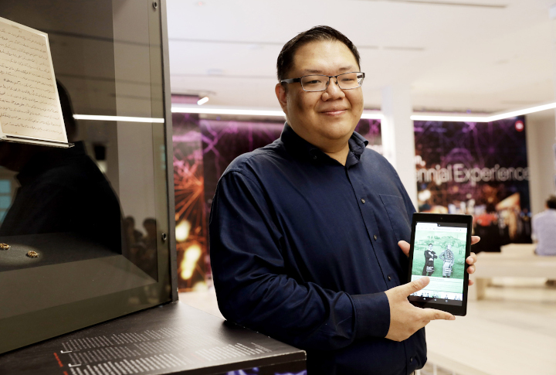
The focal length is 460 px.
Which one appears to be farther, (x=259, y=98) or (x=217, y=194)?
(x=259, y=98)

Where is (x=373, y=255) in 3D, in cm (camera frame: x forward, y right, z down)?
(115, 24, 17)

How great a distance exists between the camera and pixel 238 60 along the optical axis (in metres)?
5.47

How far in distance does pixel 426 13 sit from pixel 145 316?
4273 millimetres

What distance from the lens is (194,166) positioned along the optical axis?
7.19m

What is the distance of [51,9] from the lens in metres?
0.74

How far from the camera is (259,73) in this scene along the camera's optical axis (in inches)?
236

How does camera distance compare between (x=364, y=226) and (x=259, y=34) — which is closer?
(x=364, y=226)

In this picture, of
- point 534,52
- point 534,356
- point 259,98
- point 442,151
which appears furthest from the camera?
point 442,151

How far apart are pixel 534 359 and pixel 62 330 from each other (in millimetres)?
2791

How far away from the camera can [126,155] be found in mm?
841

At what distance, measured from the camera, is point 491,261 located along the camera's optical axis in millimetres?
5949

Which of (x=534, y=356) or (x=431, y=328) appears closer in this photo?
(x=534, y=356)

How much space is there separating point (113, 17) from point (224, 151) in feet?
23.2

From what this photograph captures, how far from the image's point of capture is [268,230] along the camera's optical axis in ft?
3.35

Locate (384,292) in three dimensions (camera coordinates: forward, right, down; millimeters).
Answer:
(1017, 235, 232)

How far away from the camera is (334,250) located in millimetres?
1090

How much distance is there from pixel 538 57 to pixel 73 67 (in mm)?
6508

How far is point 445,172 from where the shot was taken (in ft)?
30.5

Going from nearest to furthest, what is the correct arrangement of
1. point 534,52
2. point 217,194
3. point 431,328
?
point 217,194
point 431,328
point 534,52

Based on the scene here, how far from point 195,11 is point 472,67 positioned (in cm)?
402

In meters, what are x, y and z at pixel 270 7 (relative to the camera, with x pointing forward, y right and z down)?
(4.00, -0.06, -1.57)

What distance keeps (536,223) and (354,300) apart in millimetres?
6418
